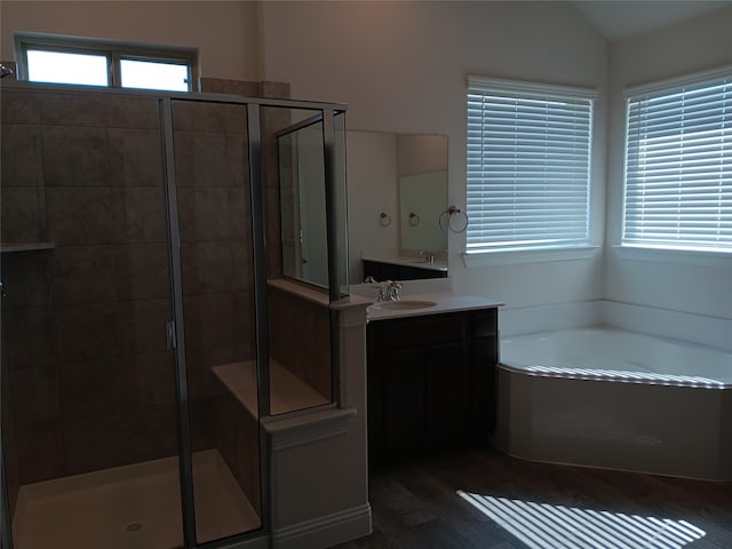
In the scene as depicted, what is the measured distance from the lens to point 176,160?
2508mm

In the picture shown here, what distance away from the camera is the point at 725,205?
3557 mm

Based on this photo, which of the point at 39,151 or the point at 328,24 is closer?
the point at 39,151

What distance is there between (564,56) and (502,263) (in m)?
1.55

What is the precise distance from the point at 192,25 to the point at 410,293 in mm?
1959

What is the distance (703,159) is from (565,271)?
3.77ft

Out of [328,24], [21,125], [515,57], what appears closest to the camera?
[21,125]

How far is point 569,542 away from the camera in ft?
7.88

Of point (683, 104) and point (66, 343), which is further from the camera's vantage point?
point (683, 104)

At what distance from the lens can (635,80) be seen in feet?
13.3

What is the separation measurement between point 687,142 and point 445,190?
167 centimetres

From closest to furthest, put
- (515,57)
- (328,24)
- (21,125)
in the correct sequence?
(21,125), (328,24), (515,57)

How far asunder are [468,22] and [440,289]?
174cm

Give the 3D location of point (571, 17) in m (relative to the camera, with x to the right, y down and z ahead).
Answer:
(1.45, -1.82, 4.00)

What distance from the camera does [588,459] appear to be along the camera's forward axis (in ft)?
10.1

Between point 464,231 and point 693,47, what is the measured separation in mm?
1894

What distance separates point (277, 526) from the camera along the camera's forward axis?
2311 millimetres

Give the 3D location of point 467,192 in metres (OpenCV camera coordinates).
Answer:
(0.67, -0.55, 3.77)

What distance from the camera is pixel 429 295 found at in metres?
3.62

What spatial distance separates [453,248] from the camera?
373 centimetres

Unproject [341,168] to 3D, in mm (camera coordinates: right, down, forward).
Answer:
(-105, -451, 2412)

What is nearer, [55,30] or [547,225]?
[55,30]

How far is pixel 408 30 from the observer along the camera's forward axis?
3.48 meters
